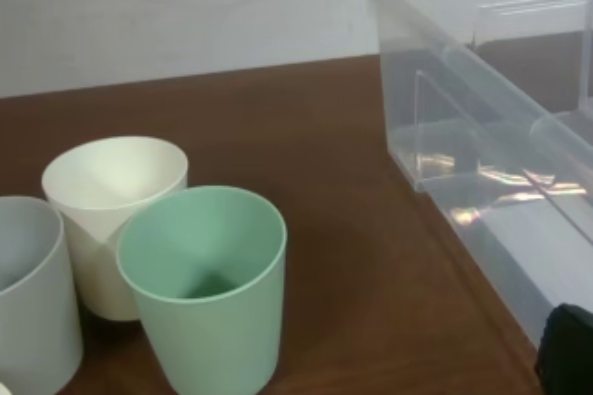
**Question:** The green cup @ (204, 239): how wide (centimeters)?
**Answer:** around 6.4 centimeters

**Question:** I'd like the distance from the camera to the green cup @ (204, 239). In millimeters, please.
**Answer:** around 305 millimeters

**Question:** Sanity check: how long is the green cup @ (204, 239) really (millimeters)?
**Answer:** around 101 millimeters

